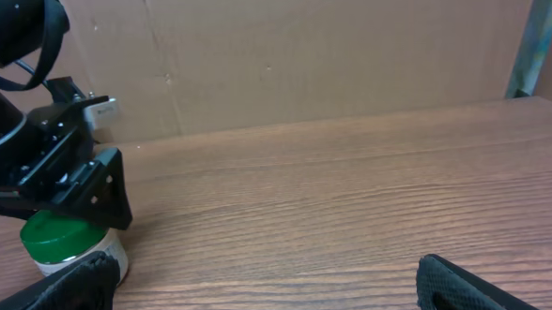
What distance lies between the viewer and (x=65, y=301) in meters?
0.068

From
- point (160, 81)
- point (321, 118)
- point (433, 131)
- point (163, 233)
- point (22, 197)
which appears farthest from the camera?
point (321, 118)

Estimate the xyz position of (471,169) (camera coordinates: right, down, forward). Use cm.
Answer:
(26.8, 2.1, 41.7)

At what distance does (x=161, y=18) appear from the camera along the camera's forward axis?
525mm

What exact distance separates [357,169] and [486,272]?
204mm

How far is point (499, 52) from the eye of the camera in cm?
58.2

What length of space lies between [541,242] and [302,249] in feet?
0.769

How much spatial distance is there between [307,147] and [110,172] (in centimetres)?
33.2

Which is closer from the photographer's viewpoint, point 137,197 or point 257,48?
point 137,197

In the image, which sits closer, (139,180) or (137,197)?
(137,197)

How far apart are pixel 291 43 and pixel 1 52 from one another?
432 mm

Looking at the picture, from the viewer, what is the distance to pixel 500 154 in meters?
0.445

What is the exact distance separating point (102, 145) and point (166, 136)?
5.34 inches

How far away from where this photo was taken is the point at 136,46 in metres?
0.545

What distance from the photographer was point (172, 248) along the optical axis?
0.343 metres

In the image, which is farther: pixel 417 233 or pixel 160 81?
pixel 160 81

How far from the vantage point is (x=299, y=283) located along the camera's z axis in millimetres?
286

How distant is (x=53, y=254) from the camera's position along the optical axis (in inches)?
9.93

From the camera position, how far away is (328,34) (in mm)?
551

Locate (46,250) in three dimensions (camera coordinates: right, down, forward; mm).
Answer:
(-193, 80, 250)

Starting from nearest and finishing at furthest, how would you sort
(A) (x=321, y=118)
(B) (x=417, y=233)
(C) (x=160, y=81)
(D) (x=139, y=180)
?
(B) (x=417, y=233) → (D) (x=139, y=180) → (C) (x=160, y=81) → (A) (x=321, y=118)

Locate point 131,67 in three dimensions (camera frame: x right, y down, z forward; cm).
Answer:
(-26.9, -16.3, 56.3)

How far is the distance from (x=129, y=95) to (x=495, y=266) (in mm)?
617
